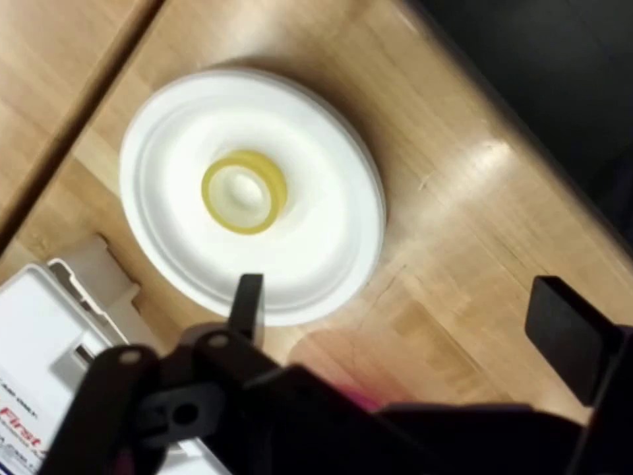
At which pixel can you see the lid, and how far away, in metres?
(11, 356), 0.324 metres

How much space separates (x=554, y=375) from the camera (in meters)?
0.288

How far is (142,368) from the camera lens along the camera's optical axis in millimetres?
101

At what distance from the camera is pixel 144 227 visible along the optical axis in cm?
28.8

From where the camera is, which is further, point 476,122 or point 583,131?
point 583,131

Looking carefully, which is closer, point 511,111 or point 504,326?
point 511,111

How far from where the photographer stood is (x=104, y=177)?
30.9 centimetres

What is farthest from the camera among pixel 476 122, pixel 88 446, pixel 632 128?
pixel 632 128

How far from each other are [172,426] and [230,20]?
0.198 m

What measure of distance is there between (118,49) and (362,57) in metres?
0.138

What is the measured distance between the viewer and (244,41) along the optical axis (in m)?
0.242

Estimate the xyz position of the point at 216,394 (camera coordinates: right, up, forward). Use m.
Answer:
(-0.022, -0.035, 0.108)

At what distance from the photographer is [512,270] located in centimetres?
26.3

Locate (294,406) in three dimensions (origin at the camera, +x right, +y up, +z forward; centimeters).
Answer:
(-0.4, -3.0, 8.5)

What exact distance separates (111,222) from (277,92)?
16.8cm

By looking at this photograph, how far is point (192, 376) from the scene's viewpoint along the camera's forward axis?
10.9cm

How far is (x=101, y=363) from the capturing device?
0.334ft
